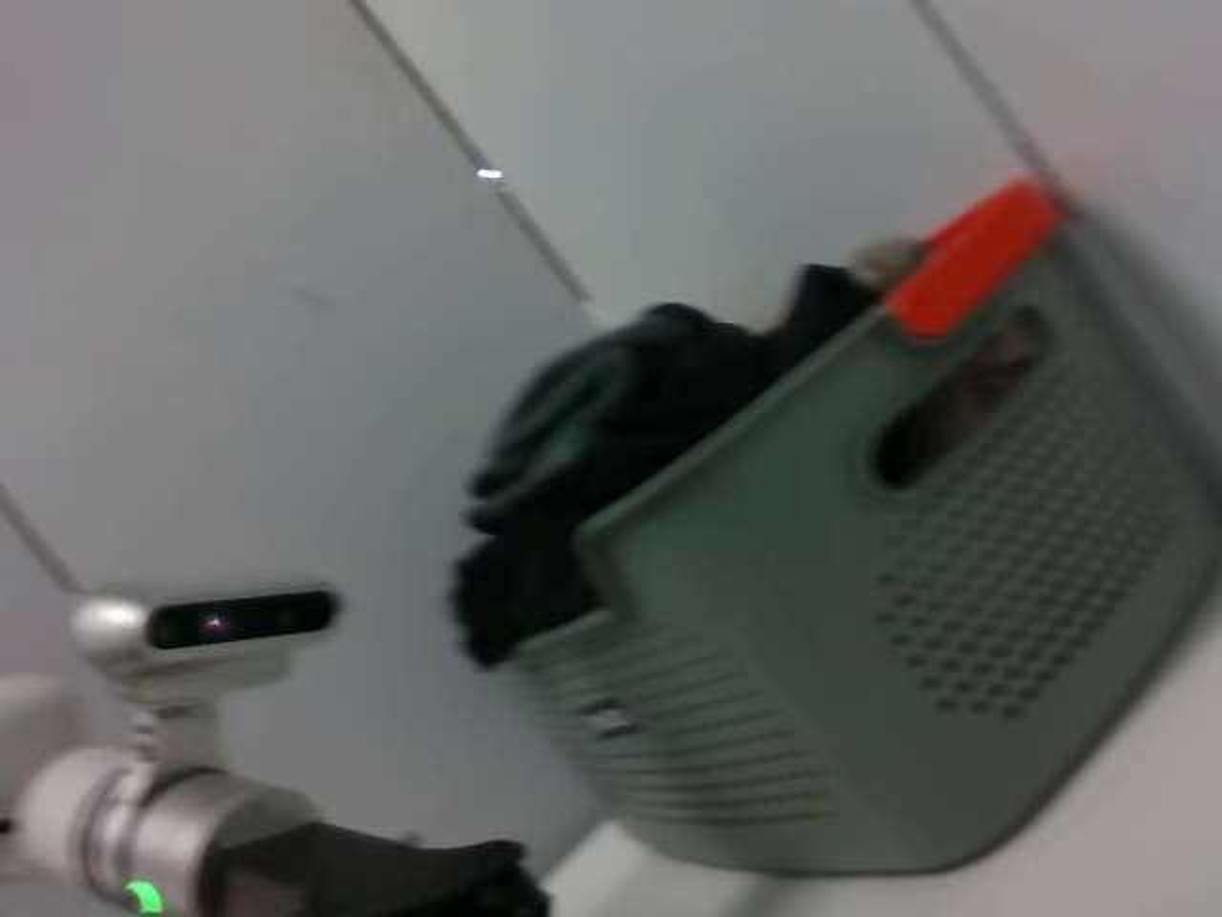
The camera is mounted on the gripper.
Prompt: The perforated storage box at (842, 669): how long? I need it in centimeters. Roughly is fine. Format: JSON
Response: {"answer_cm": 36}

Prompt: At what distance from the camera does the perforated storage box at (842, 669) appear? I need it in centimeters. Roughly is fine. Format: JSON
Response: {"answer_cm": 45}

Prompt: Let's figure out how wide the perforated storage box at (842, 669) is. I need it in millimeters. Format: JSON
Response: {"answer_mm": 198}

